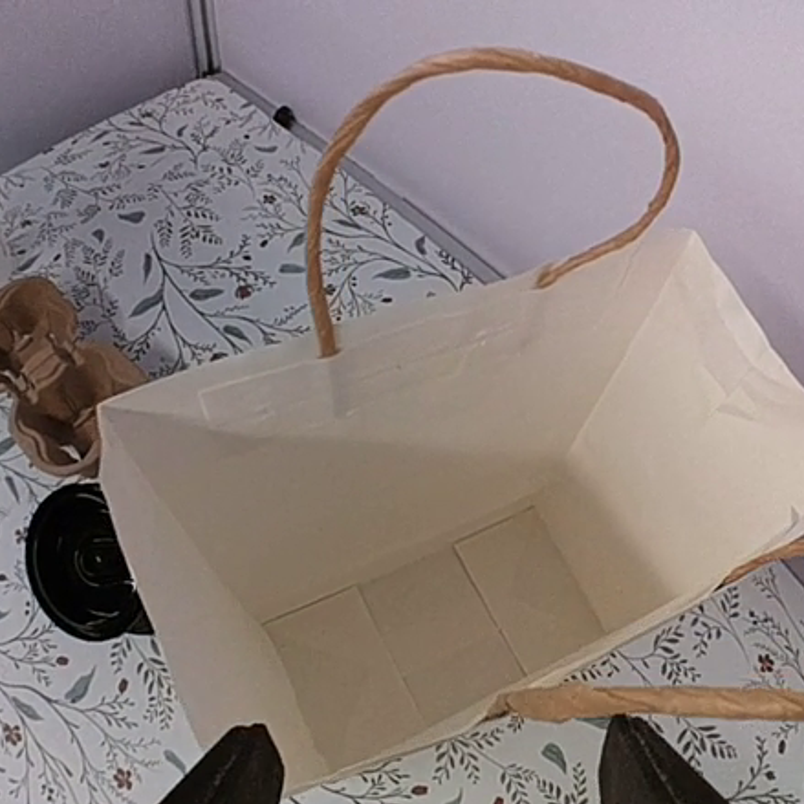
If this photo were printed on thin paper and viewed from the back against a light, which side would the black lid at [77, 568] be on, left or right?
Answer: right
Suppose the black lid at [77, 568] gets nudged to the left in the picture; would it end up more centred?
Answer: no
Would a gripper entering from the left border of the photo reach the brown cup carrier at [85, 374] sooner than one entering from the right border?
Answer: yes
